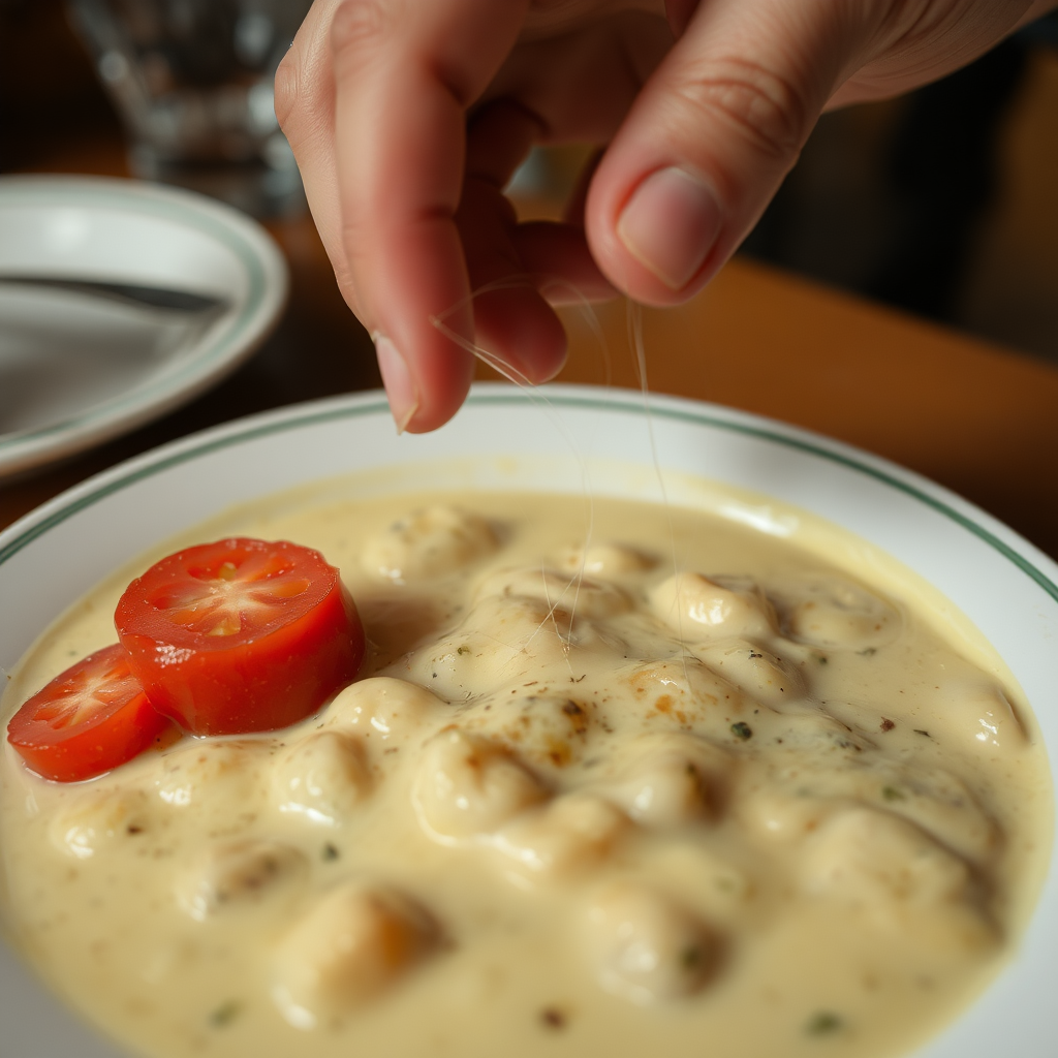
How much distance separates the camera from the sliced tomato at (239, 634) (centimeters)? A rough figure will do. 26 centimeters from the camera.
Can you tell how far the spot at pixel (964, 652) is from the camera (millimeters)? Close to 280 millimeters.
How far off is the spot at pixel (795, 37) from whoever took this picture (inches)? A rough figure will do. It's roughly 9 inches from the lens.
